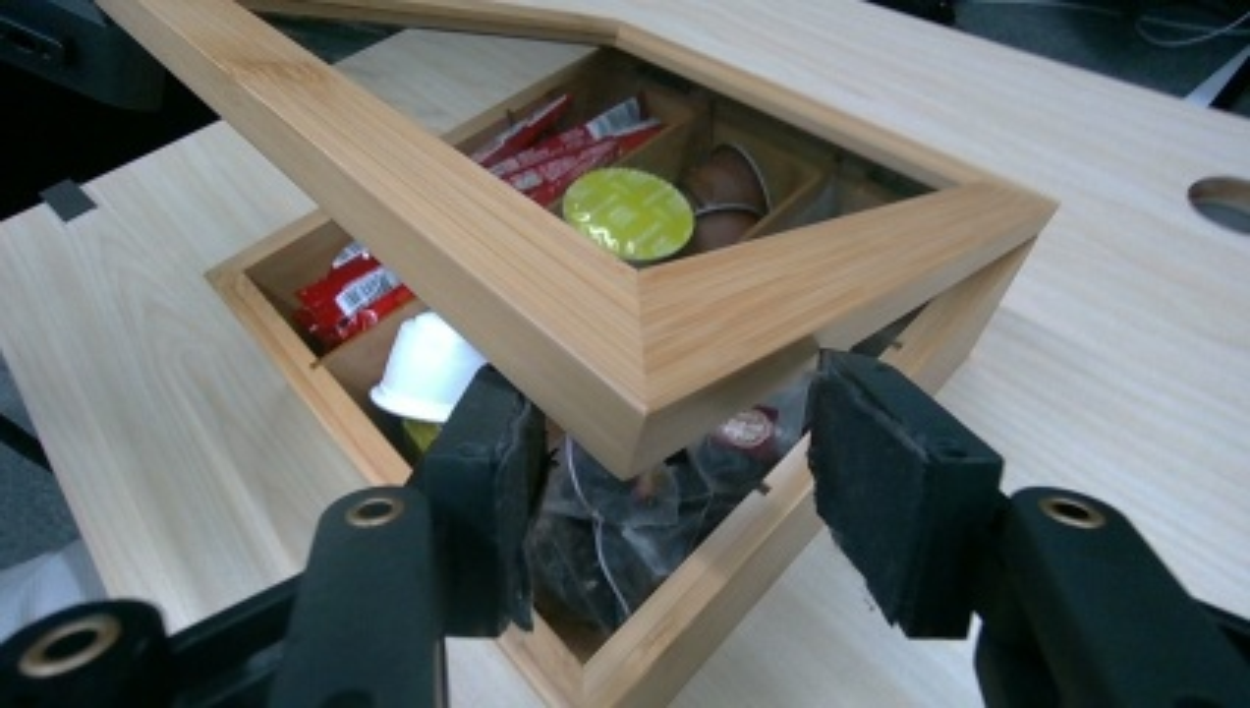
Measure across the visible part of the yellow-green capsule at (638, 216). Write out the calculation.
Real size ≈ 5.4 cm
Edge pixels: (579, 177), (685, 247)
Apparent size = √((685 - 579)² + (247 - 177)²) = 127 px
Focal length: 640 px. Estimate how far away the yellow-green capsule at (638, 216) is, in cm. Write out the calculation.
Depth = focal length · real size / apparent size = 640 · 5.4 / 127 = 27.2 cm
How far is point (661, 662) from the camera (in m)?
0.17
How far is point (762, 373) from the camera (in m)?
0.09
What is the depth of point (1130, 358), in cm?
28.5
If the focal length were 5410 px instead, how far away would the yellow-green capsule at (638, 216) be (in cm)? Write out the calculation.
Depth = focal length · real size / apparent size = 5410 · 5.4 / 127 = 230.0 cm
